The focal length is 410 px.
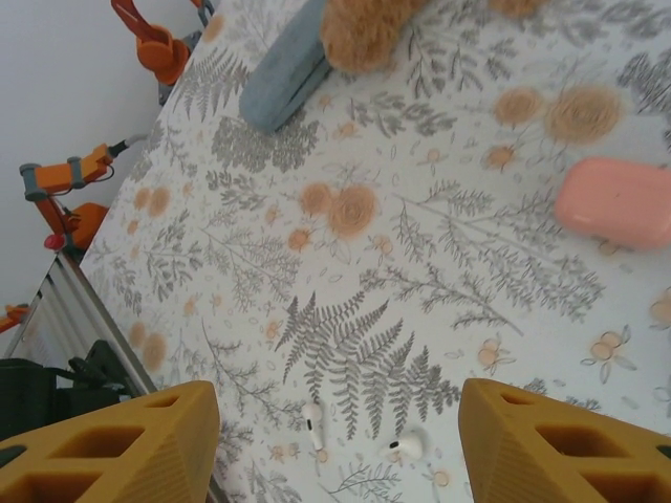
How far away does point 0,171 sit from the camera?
532mm

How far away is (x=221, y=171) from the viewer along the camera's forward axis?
0.451 metres

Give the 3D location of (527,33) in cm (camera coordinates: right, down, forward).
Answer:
(13.8, -15.7, 29.5)

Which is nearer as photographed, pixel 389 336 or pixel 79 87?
pixel 389 336

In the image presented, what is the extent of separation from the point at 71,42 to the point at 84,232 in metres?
0.268

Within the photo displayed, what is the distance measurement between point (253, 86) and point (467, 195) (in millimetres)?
240

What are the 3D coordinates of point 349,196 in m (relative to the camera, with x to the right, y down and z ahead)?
(0.011, -0.045, 0.347)

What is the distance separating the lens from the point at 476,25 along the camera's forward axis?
32.0 centimetres

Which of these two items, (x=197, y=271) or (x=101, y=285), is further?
(x=101, y=285)

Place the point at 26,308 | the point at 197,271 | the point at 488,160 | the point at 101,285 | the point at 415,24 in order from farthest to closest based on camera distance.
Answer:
1. the point at 26,308
2. the point at 101,285
3. the point at 197,271
4. the point at 415,24
5. the point at 488,160

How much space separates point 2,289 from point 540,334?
2.297ft

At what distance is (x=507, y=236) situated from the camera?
26.8cm

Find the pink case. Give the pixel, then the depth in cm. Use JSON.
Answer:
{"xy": [613, 201], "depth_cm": 22.1}

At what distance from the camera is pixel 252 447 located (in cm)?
33.7

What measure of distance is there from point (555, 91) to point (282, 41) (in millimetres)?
246

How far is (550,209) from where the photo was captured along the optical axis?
258 mm

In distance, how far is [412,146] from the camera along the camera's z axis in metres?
0.325

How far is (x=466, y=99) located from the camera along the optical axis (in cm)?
30.9

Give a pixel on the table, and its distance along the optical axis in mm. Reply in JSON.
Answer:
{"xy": [419, 261], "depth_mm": 297}
